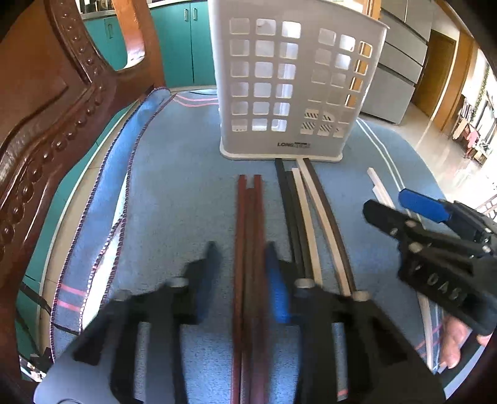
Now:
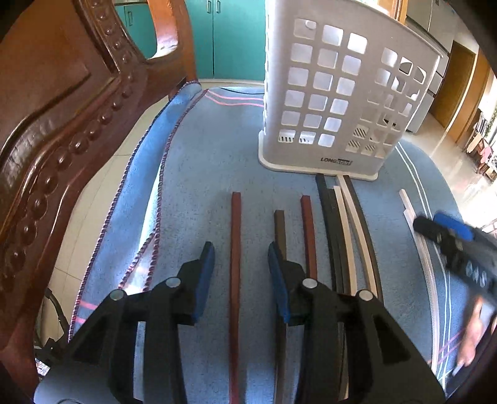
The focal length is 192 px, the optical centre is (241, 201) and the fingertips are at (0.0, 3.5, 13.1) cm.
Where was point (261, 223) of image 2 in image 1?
[220, 210]
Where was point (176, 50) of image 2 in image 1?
[143, 60]
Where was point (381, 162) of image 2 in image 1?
[342, 142]
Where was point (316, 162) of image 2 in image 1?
[274, 148]
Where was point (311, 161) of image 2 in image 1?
[268, 147]
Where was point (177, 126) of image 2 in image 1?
[145, 127]
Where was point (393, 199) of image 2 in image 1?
[360, 178]
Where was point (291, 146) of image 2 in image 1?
[246, 134]
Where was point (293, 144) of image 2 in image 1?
[247, 132]
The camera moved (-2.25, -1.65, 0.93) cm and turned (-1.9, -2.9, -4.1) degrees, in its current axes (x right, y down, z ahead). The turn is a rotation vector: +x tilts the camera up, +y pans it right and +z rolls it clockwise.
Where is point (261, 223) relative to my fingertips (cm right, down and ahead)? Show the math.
In image 1: (220, 210)
Lens distortion: small
Without the rotation = (220, 210) rotated by (1.9, 2.9, 4.1) degrees = (229, 202)
Parallax in x = 229 - 261 = -32 px
Pixels from centre = 229 - 241 = -12 px
Depth = (focal length * move right - pixels from centre * move ahead) / parallax = (192 * (-2.25) - (-12) * 0.93) / (-32) = (-432 - (-11.16)) / (-32) = -420.84 / (-32) = 13.2 cm
Right of the camera = (x - centre x) * depth / focal length = (261 - 241) * 13.2 / 192 = 1.4 cm
Down from the camera = (y - centre y) * depth / focal length = (223 - 201) * 13.2 / 192 = 1.5 cm
Offset = (right, down, depth) - fingertips = (1.4, 1.5, 13.2) - (0.0, 3.5, 13.1) = (1.4, -2.0, 0.1) cm
Between the fingers? no
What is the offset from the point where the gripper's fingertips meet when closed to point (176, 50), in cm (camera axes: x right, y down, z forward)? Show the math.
In image 1: (143, 60)
Lens distortion: too large to triangulate
Depth ~ 14.0 cm
Right of the camera ~ -6.5 cm
Down from the camera ~ -15.2 cm
Offset = (right, down, depth) - fingertips = (-6.5, -15.2, 14.0) - (0.0, 3.5, 13.1) = (-6.5, -18.7, 0.9) cm
Between the fingers? no
